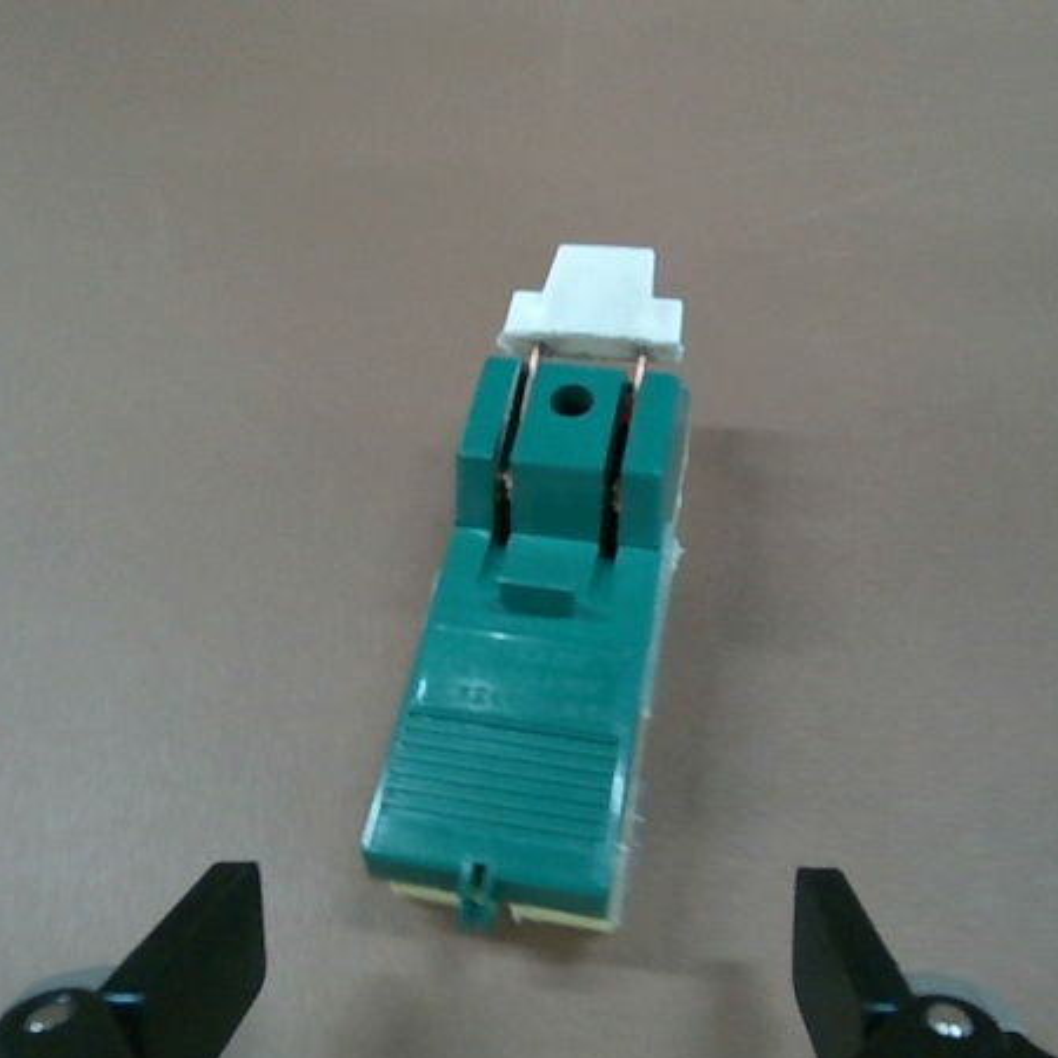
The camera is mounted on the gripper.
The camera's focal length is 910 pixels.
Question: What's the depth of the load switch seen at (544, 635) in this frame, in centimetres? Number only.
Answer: 17.2

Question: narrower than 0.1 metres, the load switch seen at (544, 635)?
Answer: Yep.

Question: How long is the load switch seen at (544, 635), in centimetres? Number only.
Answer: 14.0

